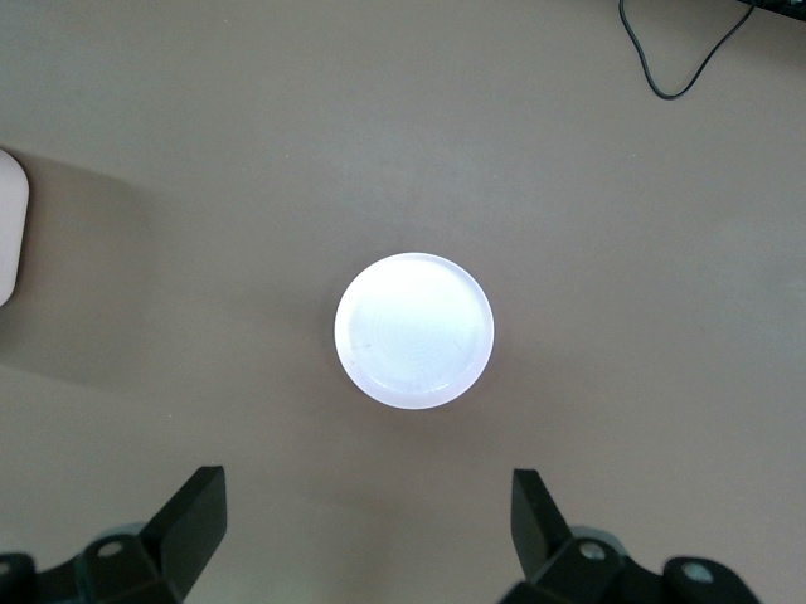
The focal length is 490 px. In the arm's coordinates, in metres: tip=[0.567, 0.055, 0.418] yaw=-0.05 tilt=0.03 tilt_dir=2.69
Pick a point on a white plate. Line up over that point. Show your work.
White plate: pixel (416, 330)
Where the gripper would land: (402, 317)
Gap right in the image ~ 0.016 m
Gap up in the image ~ -0.015 m
Image right, in the arm's axes = (cos(yaw), sin(yaw)) = (cos(-0.05), sin(-0.05)) = (0.999, -0.050)
Image up, in the arm's axes = (-sin(yaw), cos(yaw)) = (0.050, 0.999)
Move = gap right * image right + gap up * image up = 0.016 * (0.999, -0.050) + (-0.015) * (0.050, 0.999) = (0.015, -0.016) m
New position = tip + move = (0.567, 0.055) + (0.015, -0.016) = (0.582, 0.039) m
Distance to move = sqrt(0.015**2 + (-0.016)**2) = 0.022 m
Lined up before the move (within 0.02 m)? 0.022 >= 0.02, so no
